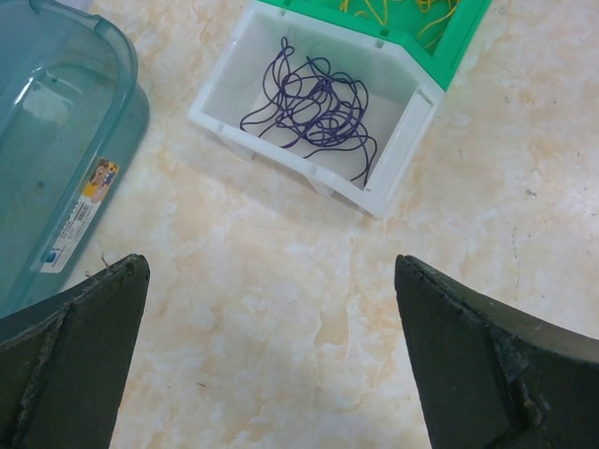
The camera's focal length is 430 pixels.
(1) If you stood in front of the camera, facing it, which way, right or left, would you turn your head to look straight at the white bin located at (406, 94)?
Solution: left
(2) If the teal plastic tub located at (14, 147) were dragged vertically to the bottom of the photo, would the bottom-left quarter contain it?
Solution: yes
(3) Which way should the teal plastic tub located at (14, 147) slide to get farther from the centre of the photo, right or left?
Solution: left
